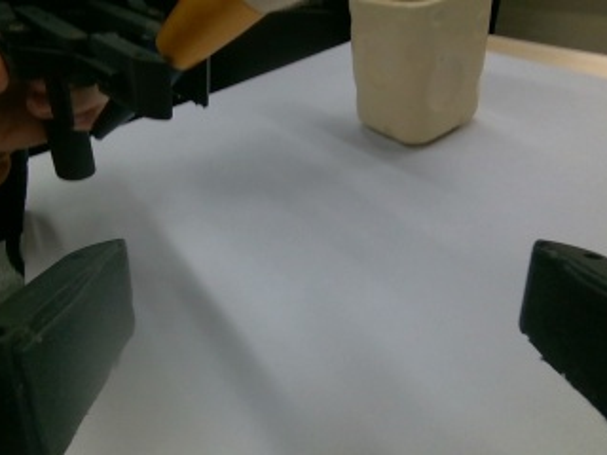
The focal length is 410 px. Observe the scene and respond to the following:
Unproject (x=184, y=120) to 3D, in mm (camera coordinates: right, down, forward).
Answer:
(-131, -119, 452)

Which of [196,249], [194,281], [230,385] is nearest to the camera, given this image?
[230,385]

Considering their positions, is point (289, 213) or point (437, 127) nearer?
point (289, 213)

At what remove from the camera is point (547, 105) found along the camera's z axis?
352 millimetres

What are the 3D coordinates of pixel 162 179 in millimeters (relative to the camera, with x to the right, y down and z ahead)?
(-126, -43, 362)

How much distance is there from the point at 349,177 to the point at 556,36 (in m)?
1.436

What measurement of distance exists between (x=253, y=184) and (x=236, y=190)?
0.014m

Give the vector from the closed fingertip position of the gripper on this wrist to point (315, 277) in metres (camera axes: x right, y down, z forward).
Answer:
(0.002, 0.023, 0.132)

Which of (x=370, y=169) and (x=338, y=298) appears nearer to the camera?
(x=338, y=298)

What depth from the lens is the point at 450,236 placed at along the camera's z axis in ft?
0.833

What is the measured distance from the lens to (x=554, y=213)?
10.04 inches

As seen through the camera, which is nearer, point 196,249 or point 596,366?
point 596,366

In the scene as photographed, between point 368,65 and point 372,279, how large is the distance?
17.6 cm

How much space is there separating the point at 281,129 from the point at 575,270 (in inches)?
13.52

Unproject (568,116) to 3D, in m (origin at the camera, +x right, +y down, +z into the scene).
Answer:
(0.212, -0.089, 0.336)

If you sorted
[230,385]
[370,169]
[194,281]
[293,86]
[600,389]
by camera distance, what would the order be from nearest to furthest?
1. [600,389]
2. [230,385]
3. [194,281]
4. [370,169]
5. [293,86]

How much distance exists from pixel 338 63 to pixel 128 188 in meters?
0.300

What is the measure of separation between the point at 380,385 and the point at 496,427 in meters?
0.048

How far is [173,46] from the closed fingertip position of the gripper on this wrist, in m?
0.089

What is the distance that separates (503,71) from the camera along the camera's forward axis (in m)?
0.416

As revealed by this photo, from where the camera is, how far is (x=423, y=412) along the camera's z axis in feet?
0.580

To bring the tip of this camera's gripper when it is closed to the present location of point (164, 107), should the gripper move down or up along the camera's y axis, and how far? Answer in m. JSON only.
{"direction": "up", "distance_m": 0.052}

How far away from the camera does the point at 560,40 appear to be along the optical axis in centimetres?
135.9

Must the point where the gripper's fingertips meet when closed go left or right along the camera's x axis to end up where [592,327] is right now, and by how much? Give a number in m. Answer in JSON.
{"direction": "right", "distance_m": 0.046}

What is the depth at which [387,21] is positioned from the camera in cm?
28.4

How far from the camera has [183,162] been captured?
0.378 metres

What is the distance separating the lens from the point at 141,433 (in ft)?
0.615
